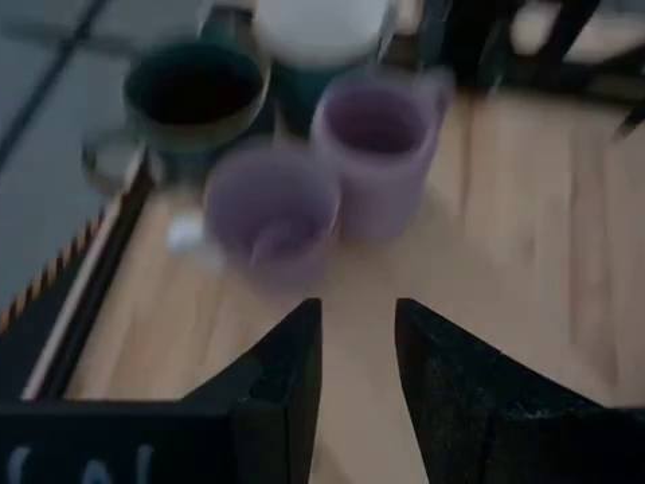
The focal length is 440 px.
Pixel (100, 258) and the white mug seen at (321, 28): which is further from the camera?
pixel (100, 258)
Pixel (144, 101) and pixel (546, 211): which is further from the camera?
pixel (546, 211)
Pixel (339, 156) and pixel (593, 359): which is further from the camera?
pixel (593, 359)
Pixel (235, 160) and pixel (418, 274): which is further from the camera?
pixel (418, 274)
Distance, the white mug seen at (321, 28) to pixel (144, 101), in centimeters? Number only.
13.3
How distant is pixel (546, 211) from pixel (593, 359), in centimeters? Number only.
18.4
